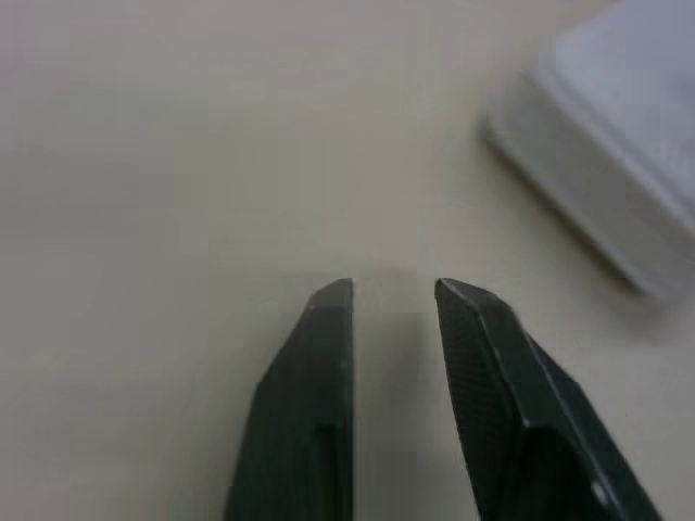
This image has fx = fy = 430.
[request] How far into the scene is the spot at (622, 177), counting from the camera? [cm]
[reply] 10.2
[request] Depth estimate for the spot at (558, 206), please. [cm]
[reply] 12.2
[request] Find the depth of the spot at (467, 337). [cm]
[reply] 7.5
[request] In this image, is the spot at (609, 145) over 7 cm away from the camera? Return a boolean.
[reply] True
